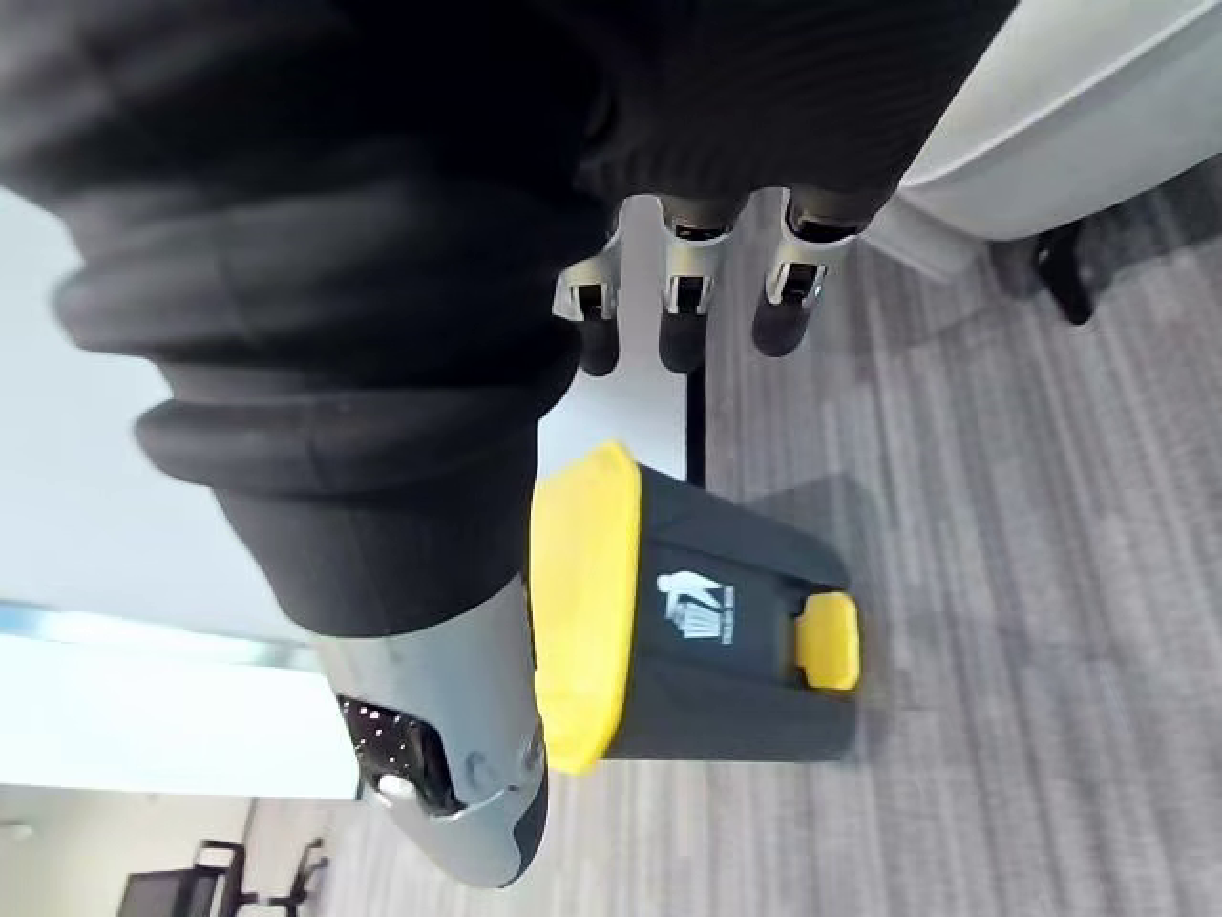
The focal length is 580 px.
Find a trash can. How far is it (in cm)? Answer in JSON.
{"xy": [697, 621], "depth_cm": 63.2}
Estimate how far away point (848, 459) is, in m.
0.800
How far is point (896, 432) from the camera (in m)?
0.751
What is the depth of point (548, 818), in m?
1.177
